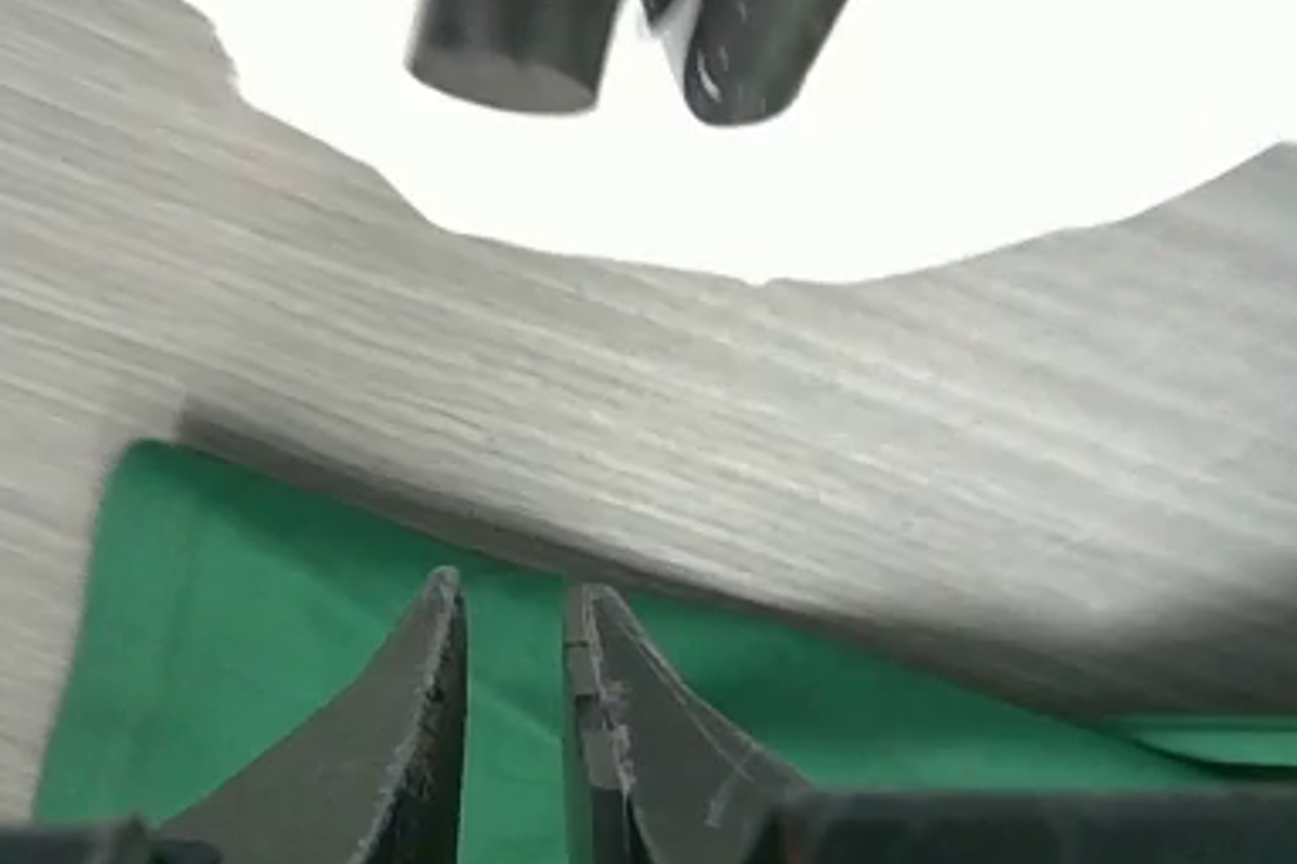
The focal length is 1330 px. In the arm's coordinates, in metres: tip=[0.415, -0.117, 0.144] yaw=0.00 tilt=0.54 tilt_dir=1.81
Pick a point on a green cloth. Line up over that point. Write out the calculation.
Green cloth: pixel (245, 591)
Going straight down, the gripper lands at: (610, 324)
Error right in the picture ≈ -0.076 m
Error up in the picture ≈ -0.059 m
Picture right, in the arm's axes = (cos(yaw), sin(yaw)) = (cos(0.00), sin(0.00)) = (1.000, 0.000)
Picture up, in the arm's axes = (-sin(yaw), cos(yaw)) = (0.000, 1.000)
Move = error right × picture right + error up × picture up = -0.076 × (1.000, 0.000) + (-0.059) × (0.000, 1.000) = (-0.076, -0.059) m
Target = tip + move = (0.415, -0.117) + (-0.076, -0.059) = (0.339, -0.176) m
Distance to move = √((-0.076)² + (-0.059)²) = 0.096 m
Lined up already (within 0.02 m)? 0.096 ≥ 0.02, so no
